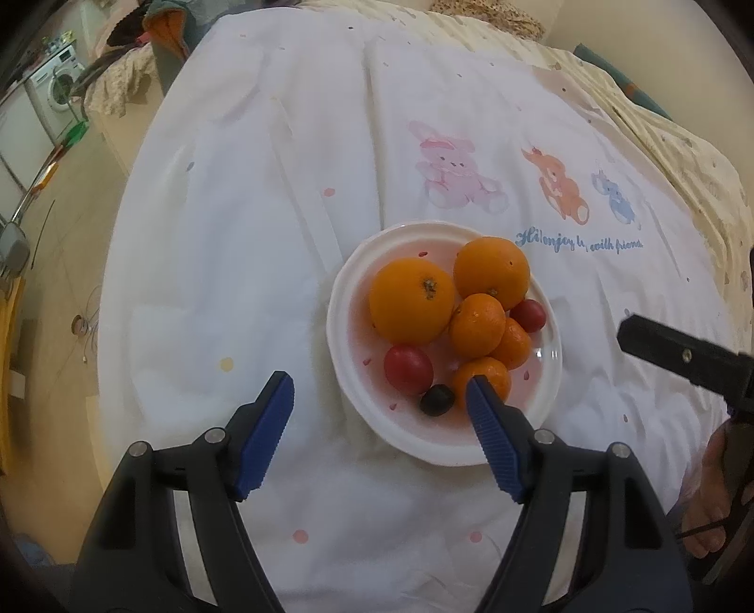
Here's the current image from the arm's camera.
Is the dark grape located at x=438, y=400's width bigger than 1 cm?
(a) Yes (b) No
(a) Yes
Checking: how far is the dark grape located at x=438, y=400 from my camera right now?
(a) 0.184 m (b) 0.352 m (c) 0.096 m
(a) 0.184 m
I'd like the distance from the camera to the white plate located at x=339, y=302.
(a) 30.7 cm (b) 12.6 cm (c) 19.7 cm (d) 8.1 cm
(c) 19.7 cm
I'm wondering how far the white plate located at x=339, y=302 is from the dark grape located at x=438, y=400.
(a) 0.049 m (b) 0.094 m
(b) 0.094 m
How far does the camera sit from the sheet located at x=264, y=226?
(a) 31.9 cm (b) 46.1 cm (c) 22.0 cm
(c) 22.0 cm
